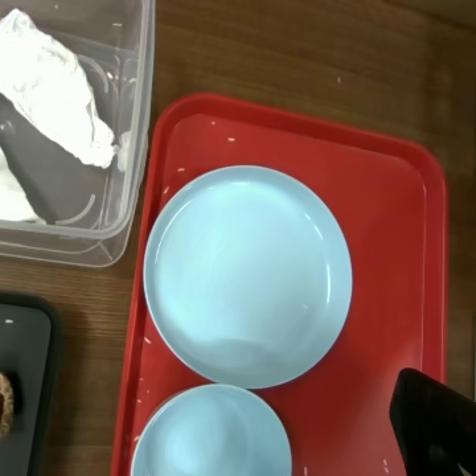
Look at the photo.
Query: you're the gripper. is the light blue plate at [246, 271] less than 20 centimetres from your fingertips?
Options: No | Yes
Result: No
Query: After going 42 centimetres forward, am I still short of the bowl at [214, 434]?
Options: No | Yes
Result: No
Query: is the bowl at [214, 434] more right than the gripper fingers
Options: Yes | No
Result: Yes
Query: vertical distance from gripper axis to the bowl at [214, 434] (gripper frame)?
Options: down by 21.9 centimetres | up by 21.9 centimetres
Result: down by 21.9 centimetres
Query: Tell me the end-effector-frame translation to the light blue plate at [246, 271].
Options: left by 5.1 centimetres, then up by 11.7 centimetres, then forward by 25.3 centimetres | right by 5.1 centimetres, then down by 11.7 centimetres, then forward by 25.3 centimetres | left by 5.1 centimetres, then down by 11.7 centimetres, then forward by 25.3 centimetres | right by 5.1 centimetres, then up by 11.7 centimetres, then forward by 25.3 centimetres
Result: right by 5.1 centimetres, then down by 11.7 centimetres, then forward by 25.3 centimetres
